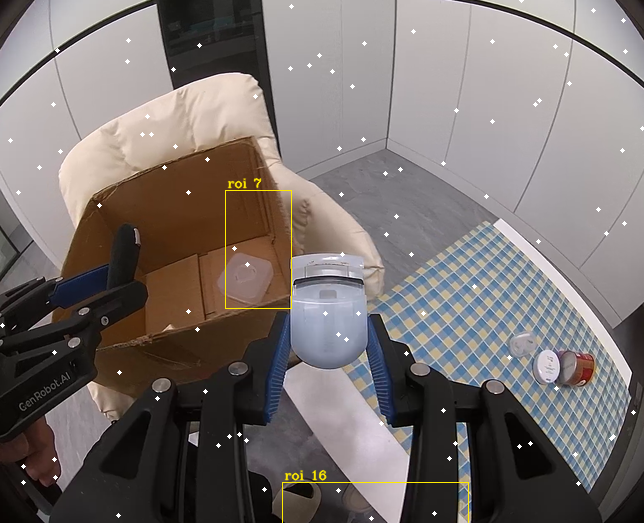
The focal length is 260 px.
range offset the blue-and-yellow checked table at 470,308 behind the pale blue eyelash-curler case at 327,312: 236 millimetres
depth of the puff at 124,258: 122 millimetres
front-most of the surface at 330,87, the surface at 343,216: the surface at 343,216
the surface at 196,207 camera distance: 394 millimetres
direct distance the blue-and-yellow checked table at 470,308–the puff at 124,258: 428 millimetres
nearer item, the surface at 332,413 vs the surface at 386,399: the surface at 386,399
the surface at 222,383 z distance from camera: 70 millimetres
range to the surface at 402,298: 371 millimetres
